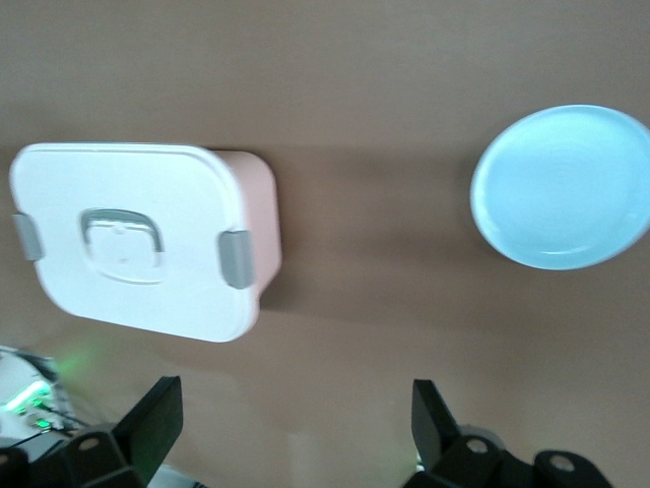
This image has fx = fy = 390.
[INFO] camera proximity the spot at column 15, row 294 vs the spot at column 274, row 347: The spot at column 274, row 347
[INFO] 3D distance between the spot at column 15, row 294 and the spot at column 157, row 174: 0.68 m
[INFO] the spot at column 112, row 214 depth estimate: 0.46 m
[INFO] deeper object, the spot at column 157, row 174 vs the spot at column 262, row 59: The spot at column 262, row 59
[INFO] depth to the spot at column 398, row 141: 0.48 m
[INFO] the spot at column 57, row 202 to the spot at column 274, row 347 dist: 0.38 m
